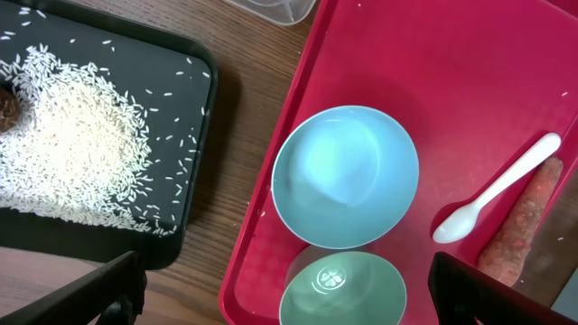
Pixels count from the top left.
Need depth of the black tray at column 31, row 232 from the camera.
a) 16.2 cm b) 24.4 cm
b
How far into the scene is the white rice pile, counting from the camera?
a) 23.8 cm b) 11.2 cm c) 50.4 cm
a
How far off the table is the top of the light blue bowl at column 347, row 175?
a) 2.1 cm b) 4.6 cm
b
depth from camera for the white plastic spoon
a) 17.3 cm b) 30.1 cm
b
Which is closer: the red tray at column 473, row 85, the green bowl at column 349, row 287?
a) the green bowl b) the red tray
b
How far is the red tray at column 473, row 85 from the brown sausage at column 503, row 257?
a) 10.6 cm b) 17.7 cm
b
